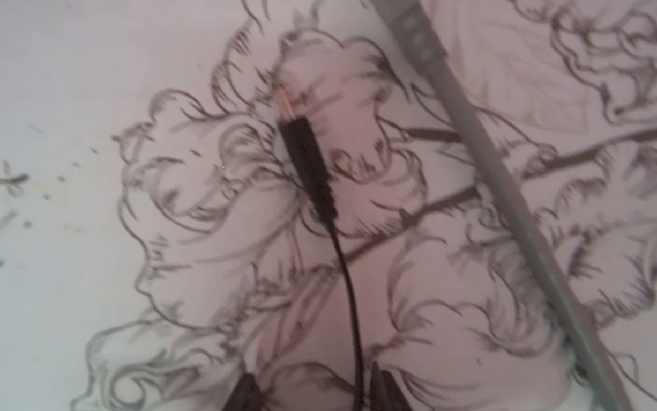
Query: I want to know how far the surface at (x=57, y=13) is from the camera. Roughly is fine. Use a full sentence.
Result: The surface at (x=57, y=13) lies at roughly 9 cm from the camera.
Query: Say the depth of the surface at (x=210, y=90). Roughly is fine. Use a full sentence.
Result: The scene depth at the surface at (x=210, y=90) is 10 cm.
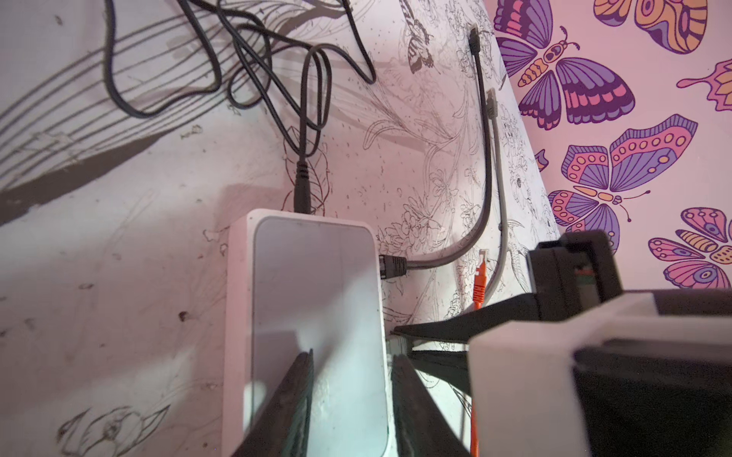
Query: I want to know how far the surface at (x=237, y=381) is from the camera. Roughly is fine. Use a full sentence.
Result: The surface at (x=237, y=381) lies at roughly 9 cm from the camera.
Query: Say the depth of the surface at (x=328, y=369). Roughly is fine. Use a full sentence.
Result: The scene depth at the surface at (x=328, y=369) is 10 cm.
